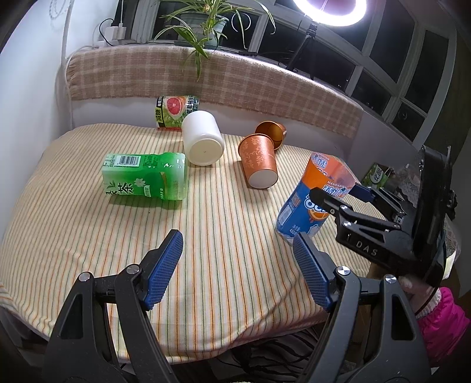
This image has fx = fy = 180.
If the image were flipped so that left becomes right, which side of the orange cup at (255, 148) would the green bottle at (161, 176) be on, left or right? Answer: Right
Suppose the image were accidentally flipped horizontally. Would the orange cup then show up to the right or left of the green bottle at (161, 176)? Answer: Left
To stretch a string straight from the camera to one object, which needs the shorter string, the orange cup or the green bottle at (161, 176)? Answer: The green bottle
